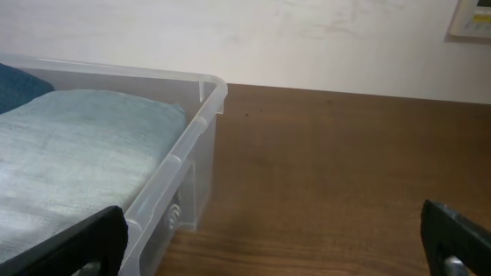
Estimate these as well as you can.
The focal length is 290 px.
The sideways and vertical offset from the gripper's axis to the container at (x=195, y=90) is 0.073 meters to the left and 0.029 meters down.
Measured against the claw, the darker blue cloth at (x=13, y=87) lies left.
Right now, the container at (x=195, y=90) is 0.231 meters from the gripper tips.
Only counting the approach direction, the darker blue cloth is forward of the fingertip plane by 0.195 meters.
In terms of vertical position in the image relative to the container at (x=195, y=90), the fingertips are further down.
